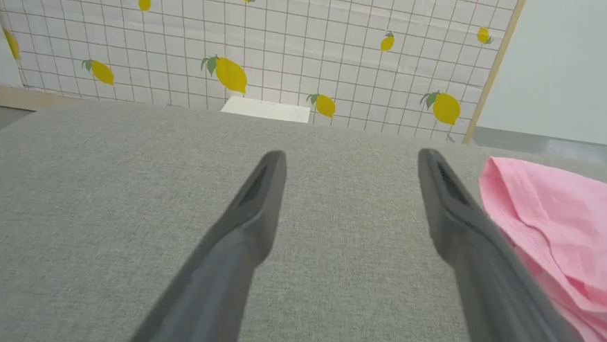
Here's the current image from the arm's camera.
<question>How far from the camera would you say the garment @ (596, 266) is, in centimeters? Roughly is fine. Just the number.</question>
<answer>20</answer>
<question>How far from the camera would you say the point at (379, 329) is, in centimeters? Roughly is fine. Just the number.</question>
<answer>21</answer>
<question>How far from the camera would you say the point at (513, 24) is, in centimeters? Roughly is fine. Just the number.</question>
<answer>74</answer>
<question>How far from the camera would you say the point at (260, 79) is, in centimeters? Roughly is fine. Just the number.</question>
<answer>89</answer>
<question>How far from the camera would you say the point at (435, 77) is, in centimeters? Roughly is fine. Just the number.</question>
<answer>84</answer>
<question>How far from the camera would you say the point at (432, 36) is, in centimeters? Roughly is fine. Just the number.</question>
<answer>78</answer>
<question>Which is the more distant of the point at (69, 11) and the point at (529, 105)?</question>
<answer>point at (529, 105)</answer>
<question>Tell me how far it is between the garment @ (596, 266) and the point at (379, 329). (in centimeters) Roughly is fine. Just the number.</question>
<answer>14</answer>
